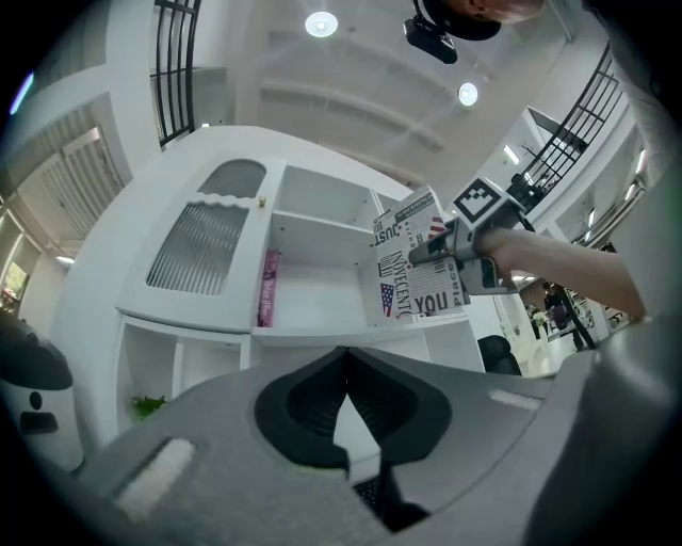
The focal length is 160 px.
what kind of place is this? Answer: a bright indoor room with white furniture
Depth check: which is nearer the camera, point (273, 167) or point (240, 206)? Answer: Point (240, 206)
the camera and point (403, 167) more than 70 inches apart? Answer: Yes
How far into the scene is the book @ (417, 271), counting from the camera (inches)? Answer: Approximately 11.6 inches
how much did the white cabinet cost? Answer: Can't tell the cabinet's price from a photo.
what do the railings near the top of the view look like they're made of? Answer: They look like dark painted metal bars.
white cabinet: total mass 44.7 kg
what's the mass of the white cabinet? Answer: 44.7 kg
